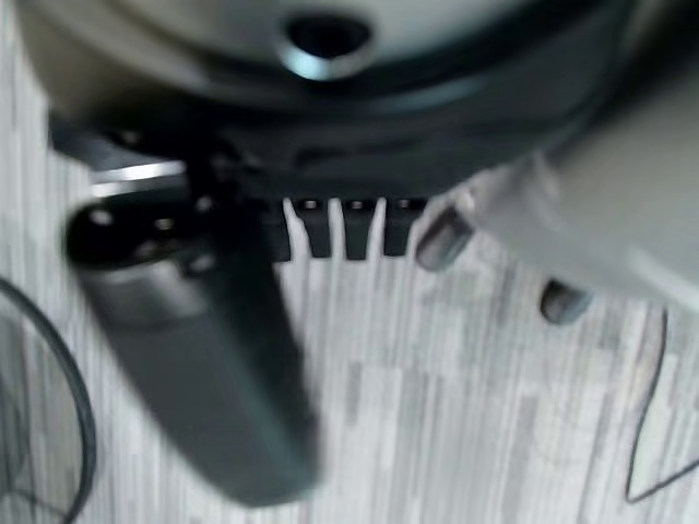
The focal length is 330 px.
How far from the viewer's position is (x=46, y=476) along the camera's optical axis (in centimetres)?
73.5

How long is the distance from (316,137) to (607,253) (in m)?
0.116

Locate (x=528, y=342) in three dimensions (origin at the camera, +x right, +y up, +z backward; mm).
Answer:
(317, -121, -585)

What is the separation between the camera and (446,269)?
576 mm

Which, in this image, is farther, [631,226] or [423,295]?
[423,295]

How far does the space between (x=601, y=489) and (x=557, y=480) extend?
8.1 centimetres

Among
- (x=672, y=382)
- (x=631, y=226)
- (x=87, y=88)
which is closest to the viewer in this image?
(x=87, y=88)

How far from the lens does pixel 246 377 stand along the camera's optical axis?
0.063 meters

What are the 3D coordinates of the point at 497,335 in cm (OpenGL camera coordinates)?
(26.4, -11.0, -58.6)

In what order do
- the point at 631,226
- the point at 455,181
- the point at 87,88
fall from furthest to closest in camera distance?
the point at 631,226
the point at 455,181
the point at 87,88

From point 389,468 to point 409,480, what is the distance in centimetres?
4.5

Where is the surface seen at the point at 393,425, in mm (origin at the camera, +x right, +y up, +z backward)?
(86, -290, -633)

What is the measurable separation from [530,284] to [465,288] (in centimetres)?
10.9

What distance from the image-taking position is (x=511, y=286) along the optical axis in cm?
57.2

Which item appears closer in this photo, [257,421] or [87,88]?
[87,88]

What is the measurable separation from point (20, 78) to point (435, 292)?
2.858ft

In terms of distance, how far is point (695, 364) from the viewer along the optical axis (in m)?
0.563

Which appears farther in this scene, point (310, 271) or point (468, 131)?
point (310, 271)

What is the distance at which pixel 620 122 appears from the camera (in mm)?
93

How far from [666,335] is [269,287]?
0.756 metres

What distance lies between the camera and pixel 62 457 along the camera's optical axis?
0.720 metres

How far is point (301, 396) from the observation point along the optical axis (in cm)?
7.5

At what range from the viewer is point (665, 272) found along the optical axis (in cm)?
10.4
